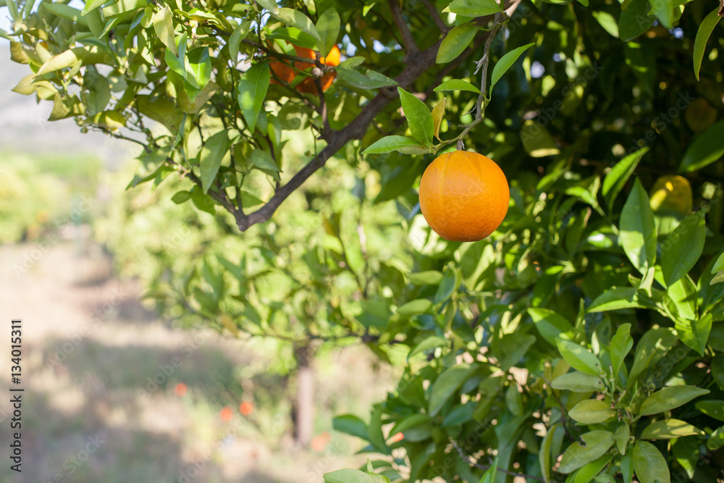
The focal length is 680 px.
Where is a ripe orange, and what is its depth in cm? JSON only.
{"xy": [464, 195], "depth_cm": 52.4}
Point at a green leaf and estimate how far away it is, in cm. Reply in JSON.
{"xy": [638, 229], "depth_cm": 60.5}
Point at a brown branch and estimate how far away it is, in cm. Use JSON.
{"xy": [341, 137], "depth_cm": 59.3}
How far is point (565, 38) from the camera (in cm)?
72.7
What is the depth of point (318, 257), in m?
0.857
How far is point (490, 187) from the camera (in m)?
0.529
